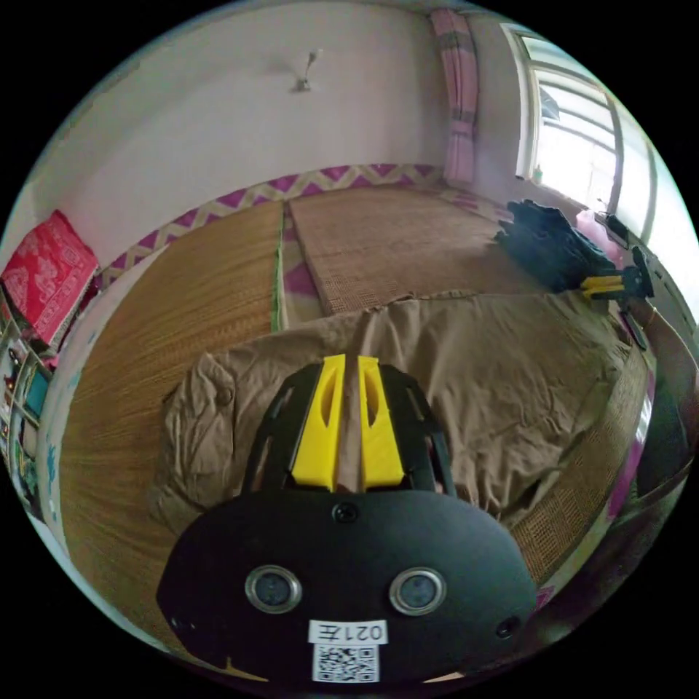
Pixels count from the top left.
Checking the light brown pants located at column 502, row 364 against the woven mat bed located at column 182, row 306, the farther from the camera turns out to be the woven mat bed.
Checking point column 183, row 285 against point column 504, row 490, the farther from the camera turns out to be point column 183, row 285.
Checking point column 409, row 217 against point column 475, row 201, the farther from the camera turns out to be point column 475, row 201.
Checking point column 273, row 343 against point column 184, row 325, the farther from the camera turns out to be point column 184, row 325.
